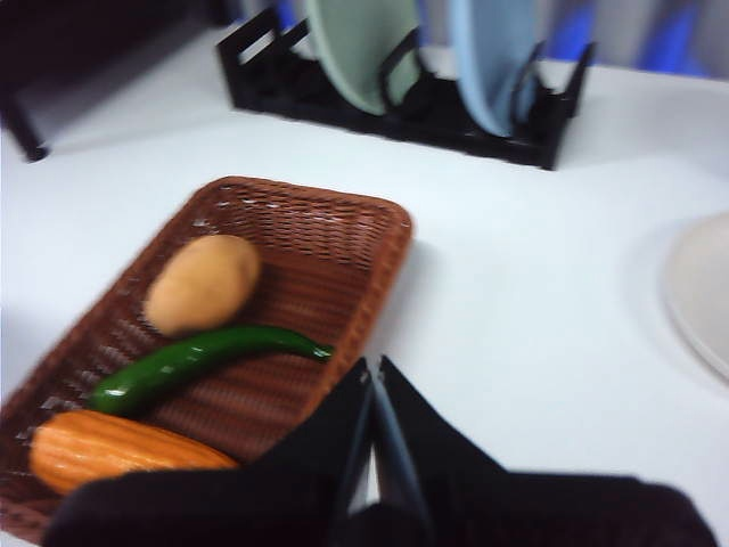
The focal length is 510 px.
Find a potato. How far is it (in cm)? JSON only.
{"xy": [206, 282], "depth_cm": 35.1}
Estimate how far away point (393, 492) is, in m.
0.098
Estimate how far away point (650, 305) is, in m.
0.404
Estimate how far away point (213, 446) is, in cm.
33.0
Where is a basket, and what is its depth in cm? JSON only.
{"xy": [333, 247], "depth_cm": 44.0}
